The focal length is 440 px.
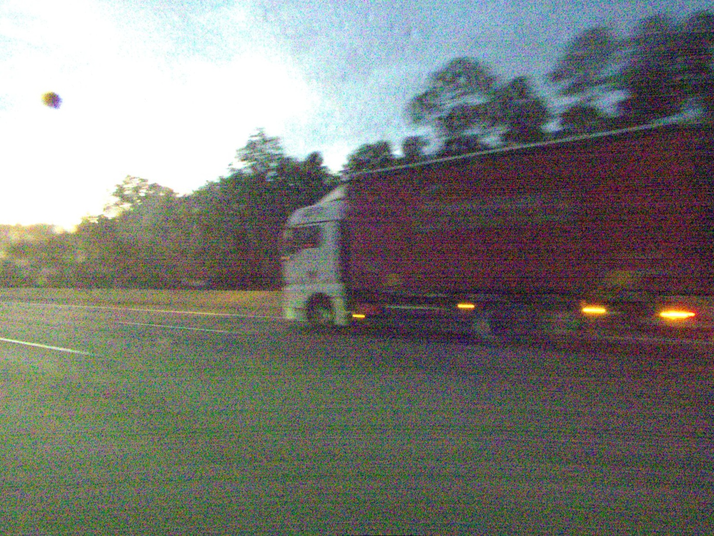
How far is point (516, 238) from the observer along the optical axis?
28.9ft

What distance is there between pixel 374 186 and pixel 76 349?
775 centimetres

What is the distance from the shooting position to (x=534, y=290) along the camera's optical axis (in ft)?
31.1

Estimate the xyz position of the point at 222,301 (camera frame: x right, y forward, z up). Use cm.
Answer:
(-732, 2441, -175)

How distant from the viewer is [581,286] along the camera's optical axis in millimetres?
8113

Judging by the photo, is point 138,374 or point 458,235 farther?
point 458,235

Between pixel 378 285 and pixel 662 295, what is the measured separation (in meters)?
6.17

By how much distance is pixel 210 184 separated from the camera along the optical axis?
69129mm

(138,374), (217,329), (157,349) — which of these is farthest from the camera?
(217,329)

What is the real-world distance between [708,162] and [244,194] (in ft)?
170

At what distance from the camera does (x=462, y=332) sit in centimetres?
1129

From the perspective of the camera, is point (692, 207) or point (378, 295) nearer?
point (692, 207)

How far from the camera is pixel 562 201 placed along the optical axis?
8.28 meters

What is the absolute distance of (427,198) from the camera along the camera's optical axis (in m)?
10.0

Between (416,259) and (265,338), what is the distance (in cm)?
405

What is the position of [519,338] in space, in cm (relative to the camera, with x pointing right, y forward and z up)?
(335, 880, -139)

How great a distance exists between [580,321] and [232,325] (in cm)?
970

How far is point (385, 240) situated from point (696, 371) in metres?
6.57

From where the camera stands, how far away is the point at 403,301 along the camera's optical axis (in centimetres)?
1113

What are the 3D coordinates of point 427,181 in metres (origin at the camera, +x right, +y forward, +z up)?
(1.63, 10.02, 1.91)

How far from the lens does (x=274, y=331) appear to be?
12.1 m

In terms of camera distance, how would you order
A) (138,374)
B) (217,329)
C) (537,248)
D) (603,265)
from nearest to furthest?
(138,374) → (603,265) → (537,248) → (217,329)

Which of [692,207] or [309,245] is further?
[309,245]
